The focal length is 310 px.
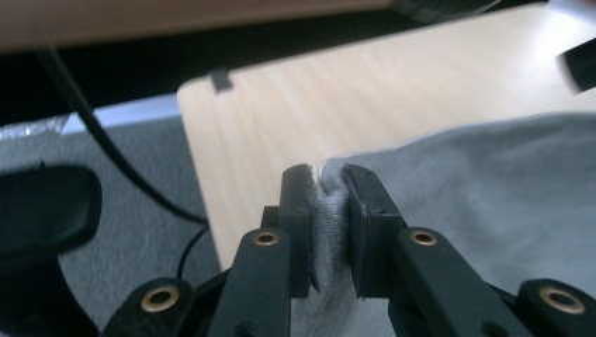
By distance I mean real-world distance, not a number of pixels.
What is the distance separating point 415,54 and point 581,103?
7.09 inches

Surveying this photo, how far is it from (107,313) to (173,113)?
0.810 m

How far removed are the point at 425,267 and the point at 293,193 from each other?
4.2 centimetres

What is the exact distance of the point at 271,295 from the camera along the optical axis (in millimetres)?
54

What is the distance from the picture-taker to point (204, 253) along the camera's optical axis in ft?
3.016

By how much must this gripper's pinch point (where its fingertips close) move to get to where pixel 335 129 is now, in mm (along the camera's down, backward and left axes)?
(-44, -184, -28)

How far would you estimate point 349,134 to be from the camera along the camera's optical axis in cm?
29.3

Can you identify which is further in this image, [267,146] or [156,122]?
[156,122]

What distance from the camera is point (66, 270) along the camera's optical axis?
886mm

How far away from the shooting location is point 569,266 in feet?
0.642

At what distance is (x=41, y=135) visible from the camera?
1298 millimetres

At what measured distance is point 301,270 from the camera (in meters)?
0.077

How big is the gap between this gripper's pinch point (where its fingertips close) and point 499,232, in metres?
0.159

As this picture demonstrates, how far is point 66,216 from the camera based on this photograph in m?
0.231

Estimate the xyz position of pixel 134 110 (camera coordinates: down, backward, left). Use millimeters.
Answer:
(-255, -1332, 715)

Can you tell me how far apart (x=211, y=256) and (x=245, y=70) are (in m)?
0.686

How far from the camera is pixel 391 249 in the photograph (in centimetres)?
7.5

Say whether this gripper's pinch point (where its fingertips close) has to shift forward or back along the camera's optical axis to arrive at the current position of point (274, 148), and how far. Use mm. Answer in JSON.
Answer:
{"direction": "forward", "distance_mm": 170}

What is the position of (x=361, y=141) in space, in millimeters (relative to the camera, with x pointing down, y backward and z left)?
(-25, -285, -60)

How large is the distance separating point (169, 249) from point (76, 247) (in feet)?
2.460

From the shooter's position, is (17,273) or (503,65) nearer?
(17,273)

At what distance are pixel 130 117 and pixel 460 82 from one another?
1.323 m

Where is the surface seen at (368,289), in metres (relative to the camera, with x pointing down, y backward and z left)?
(0.032, -0.079, -0.019)

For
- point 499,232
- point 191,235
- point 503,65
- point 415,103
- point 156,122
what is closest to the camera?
point 499,232

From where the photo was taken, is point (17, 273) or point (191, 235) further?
point (191, 235)

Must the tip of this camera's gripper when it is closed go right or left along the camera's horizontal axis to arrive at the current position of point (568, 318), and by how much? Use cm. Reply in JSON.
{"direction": "right", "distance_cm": 3.6}

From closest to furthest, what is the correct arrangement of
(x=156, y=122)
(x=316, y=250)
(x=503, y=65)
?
(x=316, y=250) < (x=503, y=65) < (x=156, y=122)
